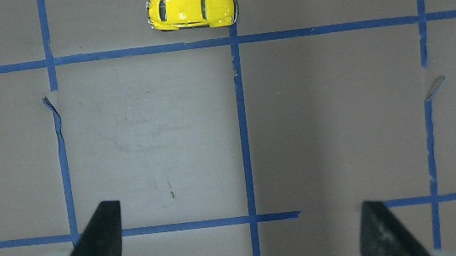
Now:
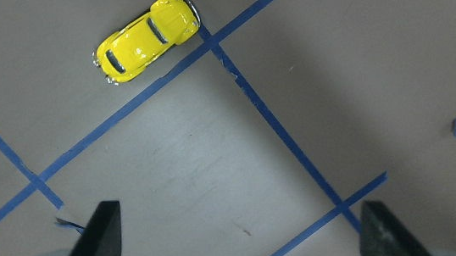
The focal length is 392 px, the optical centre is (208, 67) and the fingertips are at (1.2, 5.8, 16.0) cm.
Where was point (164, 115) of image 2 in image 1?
[169, 71]
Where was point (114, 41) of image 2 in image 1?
out of view
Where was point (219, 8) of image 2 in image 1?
[254, 20]
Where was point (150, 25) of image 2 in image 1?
[201, 0]
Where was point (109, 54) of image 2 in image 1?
[162, 3]
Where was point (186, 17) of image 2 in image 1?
[228, 11]
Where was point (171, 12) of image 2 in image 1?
[220, 1]
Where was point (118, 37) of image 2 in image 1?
out of view
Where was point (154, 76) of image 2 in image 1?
[180, 39]
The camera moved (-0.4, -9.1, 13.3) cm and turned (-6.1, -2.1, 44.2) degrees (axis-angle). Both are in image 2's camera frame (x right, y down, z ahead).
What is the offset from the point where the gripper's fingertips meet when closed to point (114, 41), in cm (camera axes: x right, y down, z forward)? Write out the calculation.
Match in image 1: out of view, so can't triangulate
Depth by eye ~ 34.5 cm
Right of the camera = (x - centre x) * depth / focal length = (114 - 208) * 34.5 / 392 = -8.3 cm
Down from the camera = (y - centre y) * depth / focal length = (41 - 67) * 34.5 / 392 = -2.3 cm
From the fingertips = (right, down, depth) - fingertips = (-8.3, -2.3, 34.5) - (1.2, 5.8, 16.0) = (-9.5, -8.1, 18.5) cm
Is that point where the fingertips would close? no
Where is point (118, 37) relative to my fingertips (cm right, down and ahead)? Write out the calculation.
Match in image 1: out of view, so can't triangulate
Depth by eye ~ 34.5 cm
Right of the camera = (x - centre x) * depth / focal length = (118 - 208) * 34.5 / 392 = -7.9 cm
Down from the camera = (y - centre y) * depth / focal length = (37 - 67) * 34.5 / 392 = -2.6 cm
From the fingertips = (right, down, depth) - fingertips = (-7.9, -2.6, 34.5) - (1.2, 5.8, 16.0) = (-9.1, -8.4, 18.5) cm
Is that point where the fingertips would close? no
